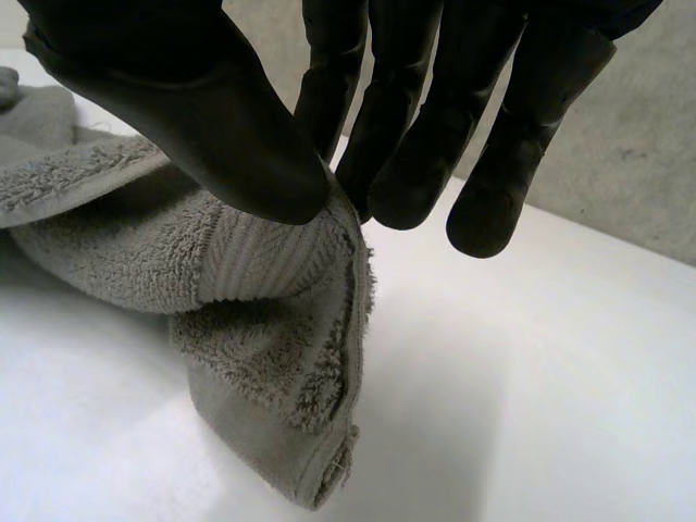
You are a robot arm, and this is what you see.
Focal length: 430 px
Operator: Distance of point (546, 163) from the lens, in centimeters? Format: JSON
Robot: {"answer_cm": 59.7}
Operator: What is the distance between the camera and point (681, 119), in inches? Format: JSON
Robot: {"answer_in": 20.2}
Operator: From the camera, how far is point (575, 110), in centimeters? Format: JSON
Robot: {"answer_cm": 55.8}
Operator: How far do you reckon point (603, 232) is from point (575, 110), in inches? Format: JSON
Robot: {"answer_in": 6.8}
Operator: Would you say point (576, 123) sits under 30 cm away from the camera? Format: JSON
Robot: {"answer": false}
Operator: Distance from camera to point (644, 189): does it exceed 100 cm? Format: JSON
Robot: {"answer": false}
